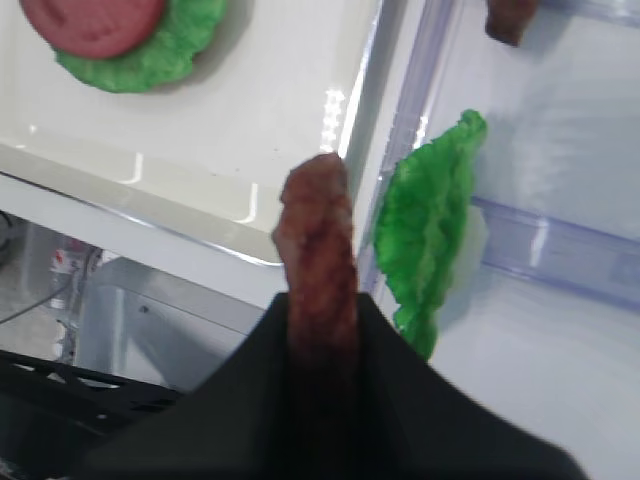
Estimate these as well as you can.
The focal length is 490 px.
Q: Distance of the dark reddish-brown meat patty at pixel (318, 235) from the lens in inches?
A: 3.5
